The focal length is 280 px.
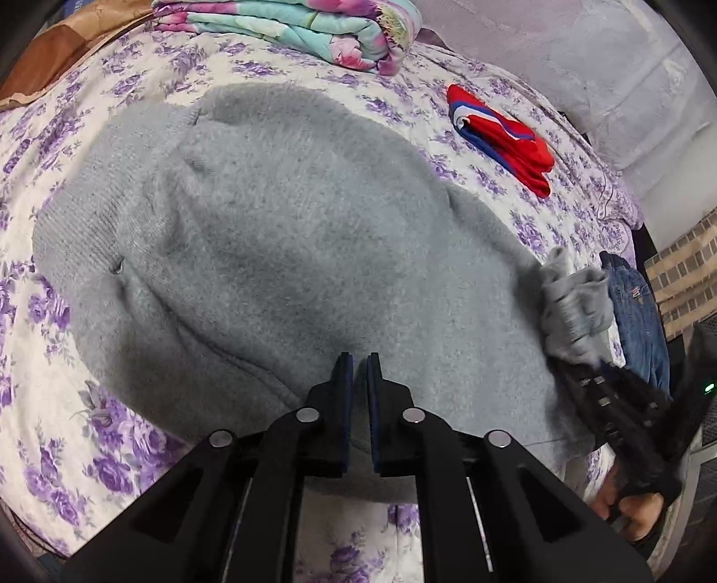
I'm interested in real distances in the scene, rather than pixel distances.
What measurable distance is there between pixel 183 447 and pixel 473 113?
1.592 ft

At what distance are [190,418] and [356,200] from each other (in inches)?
4.76

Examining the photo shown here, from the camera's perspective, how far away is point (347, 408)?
80 mm

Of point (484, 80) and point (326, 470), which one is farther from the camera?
point (484, 80)

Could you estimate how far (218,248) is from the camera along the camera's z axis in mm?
89

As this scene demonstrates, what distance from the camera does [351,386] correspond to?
0.304 ft

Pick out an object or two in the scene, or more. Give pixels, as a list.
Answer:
- brick wall (681, 278)
- cuffs (574, 310)

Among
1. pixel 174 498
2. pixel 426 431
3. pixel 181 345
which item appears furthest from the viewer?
pixel 181 345

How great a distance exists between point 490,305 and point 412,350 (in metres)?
0.101

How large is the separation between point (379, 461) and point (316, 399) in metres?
0.031

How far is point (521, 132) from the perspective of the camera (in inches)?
14.50

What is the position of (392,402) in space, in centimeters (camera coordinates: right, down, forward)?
(1.2, 3.5, 8.5)

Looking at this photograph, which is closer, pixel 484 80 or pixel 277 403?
pixel 277 403

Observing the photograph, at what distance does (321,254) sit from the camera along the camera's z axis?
111mm

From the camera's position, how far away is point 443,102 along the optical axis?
14.49 inches

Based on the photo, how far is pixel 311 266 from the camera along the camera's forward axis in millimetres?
108

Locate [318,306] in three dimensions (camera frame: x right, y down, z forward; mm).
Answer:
(-15, 4, 108)

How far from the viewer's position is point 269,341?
97mm
